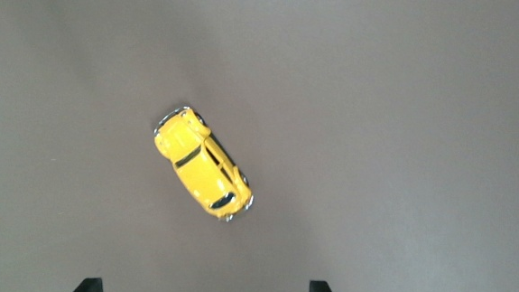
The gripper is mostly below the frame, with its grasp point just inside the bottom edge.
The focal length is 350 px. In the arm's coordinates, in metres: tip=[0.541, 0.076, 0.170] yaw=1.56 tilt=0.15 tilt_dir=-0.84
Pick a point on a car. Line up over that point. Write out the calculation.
Car: pixel (204, 164)
Spot straight below the gripper: (237, 192)
Error right in the picture ~ -0.027 m
Error up in the picture ~ 0.026 m
Picture right, in the arm's axes = (cos(yaw), sin(yaw)) = (cos(1.56), sin(1.56)) = (0.011, 1.000)
Picture up, in the arm's axes = (-sin(yaw), cos(yaw)) = (-1.000, 0.011)
Move = error right * picture right + error up * picture up = -0.027 * (0.011, 1.000) + 0.026 * (-1.000, 0.011) = (-0.026, -0.027) m
Target = tip + move = (0.541, 0.076) + (-0.026, -0.027) = (0.515, 0.049) m
Length of the move = sqrt((-0.026)**2 + (-0.027)**2) = 0.037 m
Lined up before moving (within 0.02 m)? 0.037 >= 0.02, so no
